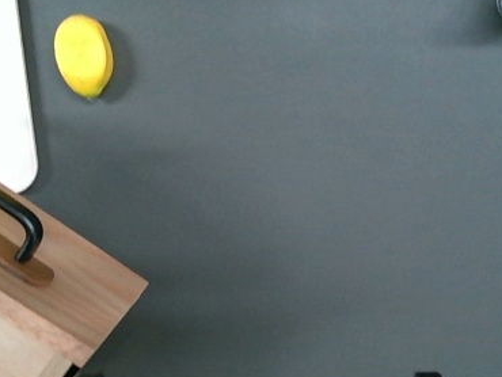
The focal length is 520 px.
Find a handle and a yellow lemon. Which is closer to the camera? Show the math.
Handle: pixel (31, 225), depth: about 34.5 cm
Yellow lemon: pixel (83, 49), depth: about 54.4 cm
Comparison: 34.5 < 54.4
Answer: handle
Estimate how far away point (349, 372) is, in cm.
66.3
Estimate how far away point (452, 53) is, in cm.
59.3
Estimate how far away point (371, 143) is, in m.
0.609
